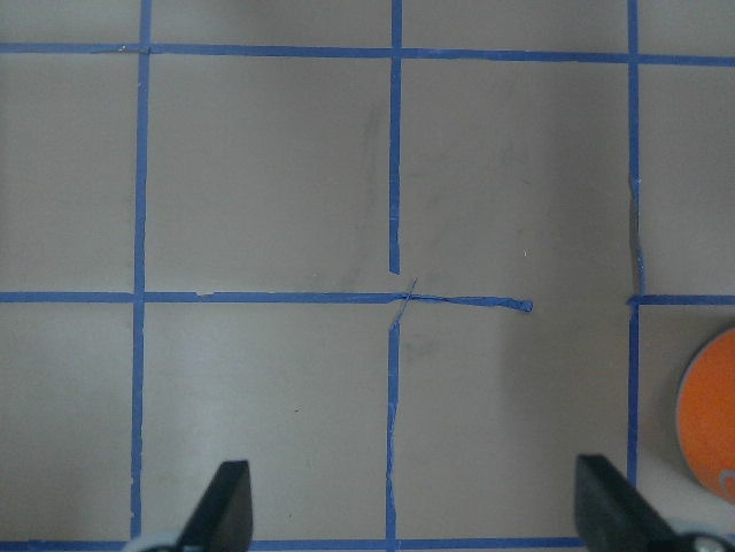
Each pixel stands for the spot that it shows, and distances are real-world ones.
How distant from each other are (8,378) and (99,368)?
8.6 cm

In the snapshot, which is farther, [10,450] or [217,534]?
[10,450]

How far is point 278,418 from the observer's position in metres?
0.513

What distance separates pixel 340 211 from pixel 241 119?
5.10 inches

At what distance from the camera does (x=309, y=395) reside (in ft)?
1.688

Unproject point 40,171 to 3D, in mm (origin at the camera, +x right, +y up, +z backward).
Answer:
(-312, 101, -506)

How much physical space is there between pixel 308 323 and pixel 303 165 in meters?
0.153

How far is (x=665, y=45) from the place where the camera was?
1.735 feet

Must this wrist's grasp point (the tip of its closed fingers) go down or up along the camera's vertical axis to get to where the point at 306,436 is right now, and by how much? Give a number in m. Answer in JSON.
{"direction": "down", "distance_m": 0.095}

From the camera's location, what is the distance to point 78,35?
19.99 inches

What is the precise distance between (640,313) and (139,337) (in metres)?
0.488

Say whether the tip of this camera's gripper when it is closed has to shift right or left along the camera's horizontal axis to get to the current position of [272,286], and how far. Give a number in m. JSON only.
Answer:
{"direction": "left", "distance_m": 0.105}

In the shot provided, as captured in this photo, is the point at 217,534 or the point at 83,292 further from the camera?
the point at 83,292

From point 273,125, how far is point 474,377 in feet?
1.024

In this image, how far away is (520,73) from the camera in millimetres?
523

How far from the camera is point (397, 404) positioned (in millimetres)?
518

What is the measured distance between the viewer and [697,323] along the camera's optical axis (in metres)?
0.529

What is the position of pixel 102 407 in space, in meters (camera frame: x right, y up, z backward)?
(-0.253, -0.123, -0.508)

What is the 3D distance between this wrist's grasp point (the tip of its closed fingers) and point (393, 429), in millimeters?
368

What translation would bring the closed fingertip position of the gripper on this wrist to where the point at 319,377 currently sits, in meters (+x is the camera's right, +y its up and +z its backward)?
(-0.059, -0.038, -0.355)

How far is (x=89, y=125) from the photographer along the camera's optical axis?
1.667ft

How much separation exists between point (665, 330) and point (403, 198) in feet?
0.954

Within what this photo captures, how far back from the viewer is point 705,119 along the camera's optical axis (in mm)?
530

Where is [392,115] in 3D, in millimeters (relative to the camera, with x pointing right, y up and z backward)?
(23, 158, -519)

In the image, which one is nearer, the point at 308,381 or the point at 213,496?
the point at 213,496
